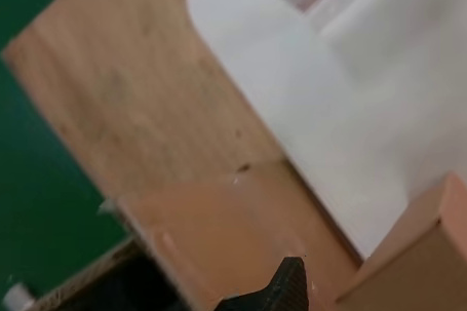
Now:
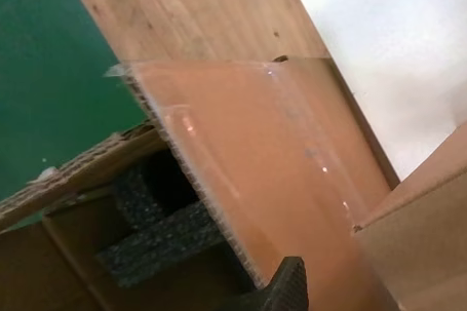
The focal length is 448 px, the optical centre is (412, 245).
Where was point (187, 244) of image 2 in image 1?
out of view
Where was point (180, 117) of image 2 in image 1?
[160, 235]
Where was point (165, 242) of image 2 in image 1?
out of view
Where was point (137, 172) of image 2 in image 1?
[114, 282]
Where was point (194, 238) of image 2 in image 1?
out of view
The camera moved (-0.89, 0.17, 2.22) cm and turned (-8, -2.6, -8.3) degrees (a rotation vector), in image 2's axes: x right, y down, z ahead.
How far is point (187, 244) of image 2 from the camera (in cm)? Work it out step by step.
In image 1: out of view, so can't triangulate
Depth ~ 30.6 cm
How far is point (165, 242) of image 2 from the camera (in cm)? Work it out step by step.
In image 1: out of view, so can't triangulate
Depth ~ 30.8 cm
